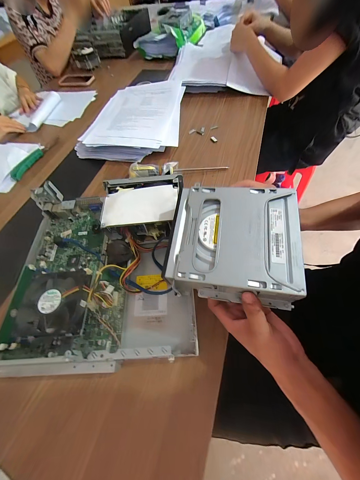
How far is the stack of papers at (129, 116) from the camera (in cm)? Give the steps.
Opposite edges: (76, 144), (178, 143)
Physical span ≈ 32.7 cm
Apparent span = √((178 − 76)² + (144 − 143)²) = 102 px
Focal length ≈ 190 px
Distance = focal length × physical span / apparent span = 190 × 32.7 / 102 = 60.9 cm
